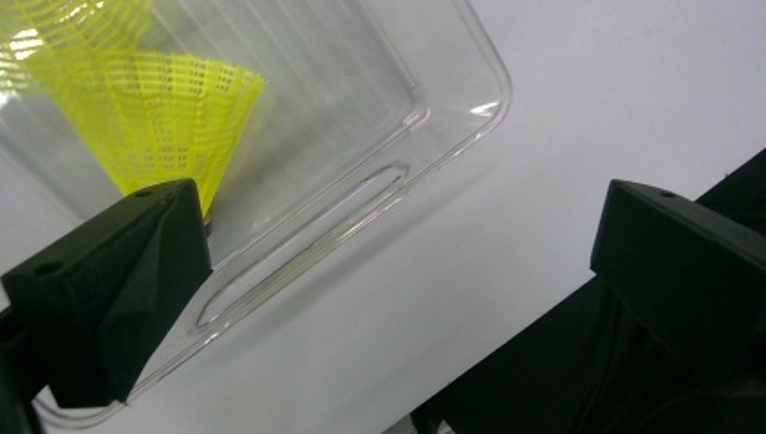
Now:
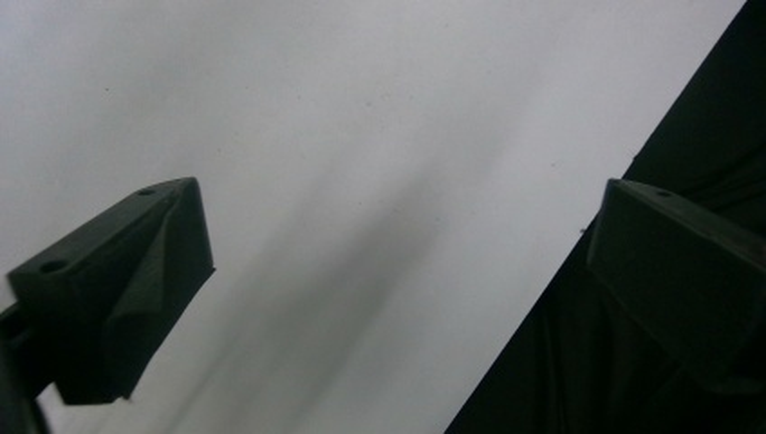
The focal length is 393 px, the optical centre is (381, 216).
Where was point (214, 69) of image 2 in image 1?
out of view
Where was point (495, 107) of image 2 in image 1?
[715, 67]
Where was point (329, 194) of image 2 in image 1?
[600, 82]
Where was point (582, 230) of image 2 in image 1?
[726, 174]
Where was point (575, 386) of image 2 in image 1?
[631, 312]
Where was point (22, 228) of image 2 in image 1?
[428, 23]
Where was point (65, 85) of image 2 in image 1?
out of view
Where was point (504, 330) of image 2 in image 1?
hidden
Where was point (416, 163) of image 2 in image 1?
[655, 84]
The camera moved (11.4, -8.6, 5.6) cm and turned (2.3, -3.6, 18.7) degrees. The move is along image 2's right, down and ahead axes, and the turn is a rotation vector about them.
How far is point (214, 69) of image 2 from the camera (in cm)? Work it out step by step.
Same point in image 1: out of view, so can't triangulate
Depth by eye ≈ 12.4 cm
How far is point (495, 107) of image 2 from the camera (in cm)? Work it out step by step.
Same point in image 1: (715, 67)
Lens distortion: small
Without the rotation = (715, 67) rotated by (-2.3, 3.6, -18.7) degrees = (685, -28)
Disparity in x = 685 - 495 = 190 px
Pixels from centre = 685 - 381 = 304 px
Depth = (focal length · move right - pixels from centre · move ahead) / disparity = (393 · 11.4 - 304 · 5.6) / 190 = (4480.2 - 1702.4) / 190 = 2777.8 / 190 = 14.6 cm
